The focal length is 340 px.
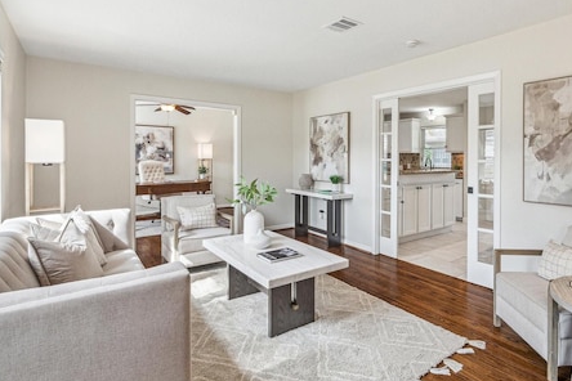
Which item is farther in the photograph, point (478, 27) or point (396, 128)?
point (396, 128)

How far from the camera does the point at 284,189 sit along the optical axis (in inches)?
241

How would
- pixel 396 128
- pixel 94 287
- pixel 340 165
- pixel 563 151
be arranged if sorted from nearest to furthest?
pixel 94 287 → pixel 563 151 → pixel 396 128 → pixel 340 165

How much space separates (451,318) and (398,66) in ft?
9.40

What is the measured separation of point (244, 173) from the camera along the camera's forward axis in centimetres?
567

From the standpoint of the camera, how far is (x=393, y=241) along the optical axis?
4.31 meters

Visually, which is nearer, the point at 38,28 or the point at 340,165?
the point at 38,28

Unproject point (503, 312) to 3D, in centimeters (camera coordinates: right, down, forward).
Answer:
(158, 88, 236)

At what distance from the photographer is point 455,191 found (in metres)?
5.64

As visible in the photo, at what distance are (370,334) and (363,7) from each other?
96.3 inches

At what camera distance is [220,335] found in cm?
261

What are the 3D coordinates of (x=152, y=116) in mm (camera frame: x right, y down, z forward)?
(-2831, -1641, 7739)

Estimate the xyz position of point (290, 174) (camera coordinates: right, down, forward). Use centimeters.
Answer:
(12, -31, 617)

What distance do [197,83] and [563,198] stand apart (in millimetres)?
4704

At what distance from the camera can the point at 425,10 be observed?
245cm

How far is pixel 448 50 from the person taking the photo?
333 centimetres

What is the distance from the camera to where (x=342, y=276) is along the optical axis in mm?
3717

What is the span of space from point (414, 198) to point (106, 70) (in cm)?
455

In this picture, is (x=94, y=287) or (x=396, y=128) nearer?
(x=94, y=287)

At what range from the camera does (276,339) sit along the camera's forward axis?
8.23ft

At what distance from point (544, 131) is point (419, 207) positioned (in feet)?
8.44

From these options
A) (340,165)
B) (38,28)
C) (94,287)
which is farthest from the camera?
(340,165)

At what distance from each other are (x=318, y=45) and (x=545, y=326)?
299cm
